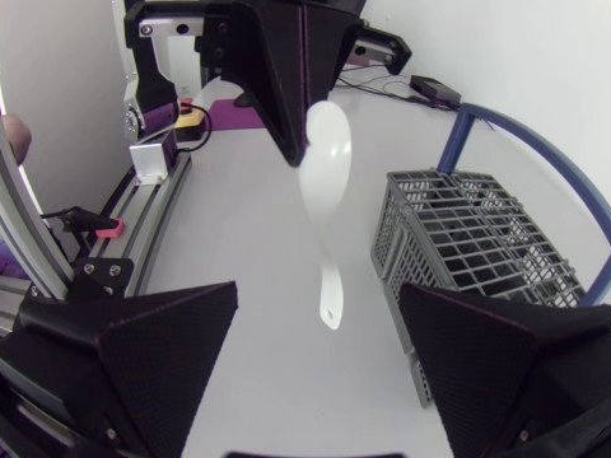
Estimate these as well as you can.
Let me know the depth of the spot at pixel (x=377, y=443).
approximately 19.5cm
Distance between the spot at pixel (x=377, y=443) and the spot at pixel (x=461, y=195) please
approximately 25.2cm
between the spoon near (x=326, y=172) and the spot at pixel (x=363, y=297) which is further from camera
the spot at pixel (x=363, y=297)
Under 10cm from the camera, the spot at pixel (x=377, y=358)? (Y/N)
N
